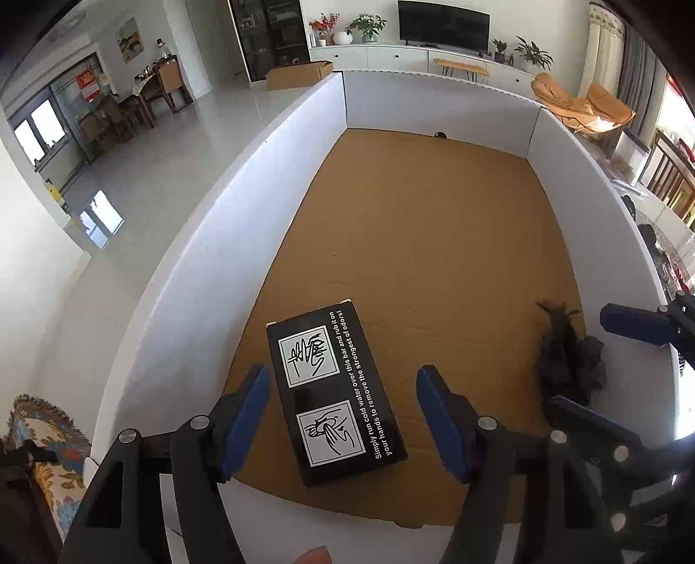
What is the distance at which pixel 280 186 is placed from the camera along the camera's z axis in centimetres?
21.3

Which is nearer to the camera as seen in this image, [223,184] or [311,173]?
[223,184]

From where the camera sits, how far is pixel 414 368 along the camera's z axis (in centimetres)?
17.1

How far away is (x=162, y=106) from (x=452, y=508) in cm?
474.2

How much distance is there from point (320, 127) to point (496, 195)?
21.6 centimetres

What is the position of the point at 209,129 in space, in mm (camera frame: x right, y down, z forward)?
(-1216, -1580, 1876)

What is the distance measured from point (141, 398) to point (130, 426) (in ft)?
0.050

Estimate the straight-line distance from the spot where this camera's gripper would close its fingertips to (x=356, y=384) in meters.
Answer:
0.013

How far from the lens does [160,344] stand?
10.9 centimetres

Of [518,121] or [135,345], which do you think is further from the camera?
[518,121]

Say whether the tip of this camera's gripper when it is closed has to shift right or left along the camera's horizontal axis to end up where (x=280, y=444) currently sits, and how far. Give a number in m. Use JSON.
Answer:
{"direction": "left", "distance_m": 0.039}

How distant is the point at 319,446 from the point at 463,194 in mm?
272

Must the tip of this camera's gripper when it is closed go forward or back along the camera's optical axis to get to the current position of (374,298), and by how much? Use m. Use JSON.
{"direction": "forward", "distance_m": 0.070}

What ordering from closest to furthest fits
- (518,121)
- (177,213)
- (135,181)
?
(518,121), (177,213), (135,181)

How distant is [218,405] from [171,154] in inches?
103.34

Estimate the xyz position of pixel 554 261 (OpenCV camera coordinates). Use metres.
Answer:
(0.211, -0.039, 0.199)

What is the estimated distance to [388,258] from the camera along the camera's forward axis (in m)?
0.218

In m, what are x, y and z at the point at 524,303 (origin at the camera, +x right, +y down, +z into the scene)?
(0.152, 0.002, 0.184)

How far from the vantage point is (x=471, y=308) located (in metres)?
0.188

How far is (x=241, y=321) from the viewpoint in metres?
0.191

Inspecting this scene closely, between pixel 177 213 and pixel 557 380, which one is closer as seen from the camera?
pixel 557 380

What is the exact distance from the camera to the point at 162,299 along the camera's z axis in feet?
0.357

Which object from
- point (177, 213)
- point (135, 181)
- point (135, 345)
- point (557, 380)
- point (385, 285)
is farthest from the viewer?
point (135, 181)

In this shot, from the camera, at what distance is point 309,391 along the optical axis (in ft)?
0.441

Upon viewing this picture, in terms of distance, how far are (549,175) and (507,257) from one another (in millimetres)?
163

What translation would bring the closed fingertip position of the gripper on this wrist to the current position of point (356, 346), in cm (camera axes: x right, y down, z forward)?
(0.9, -1.0, 1.4)

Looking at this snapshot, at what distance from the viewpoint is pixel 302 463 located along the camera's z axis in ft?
0.384
